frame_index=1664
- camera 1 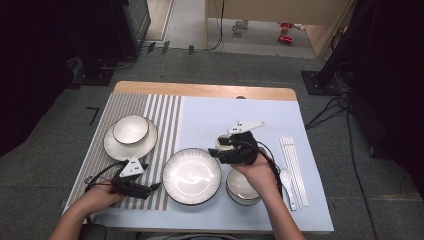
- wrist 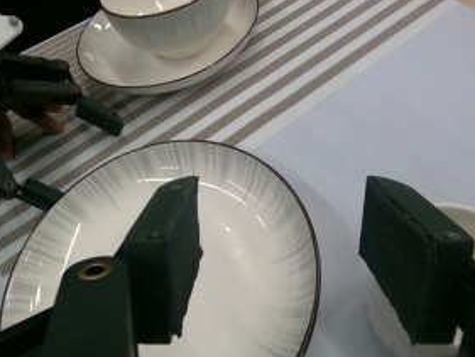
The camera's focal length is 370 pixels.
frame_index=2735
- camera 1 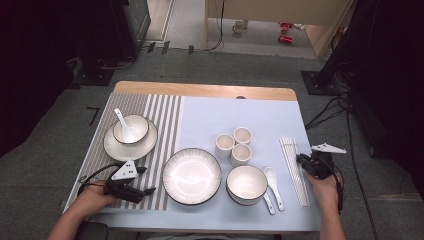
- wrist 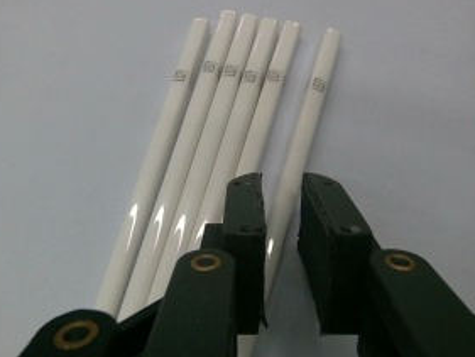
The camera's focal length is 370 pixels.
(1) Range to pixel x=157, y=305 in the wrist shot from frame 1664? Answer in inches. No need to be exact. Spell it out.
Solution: three inches
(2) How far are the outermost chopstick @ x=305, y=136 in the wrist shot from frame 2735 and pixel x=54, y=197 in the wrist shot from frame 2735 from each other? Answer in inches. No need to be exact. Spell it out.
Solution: three inches
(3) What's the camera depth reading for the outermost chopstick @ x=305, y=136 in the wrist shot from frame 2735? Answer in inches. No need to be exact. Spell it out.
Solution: five inches
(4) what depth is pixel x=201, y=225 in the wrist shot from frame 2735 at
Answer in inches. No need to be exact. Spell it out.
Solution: four inches
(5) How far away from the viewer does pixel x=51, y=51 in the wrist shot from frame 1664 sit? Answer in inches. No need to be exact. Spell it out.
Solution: seventeen inches
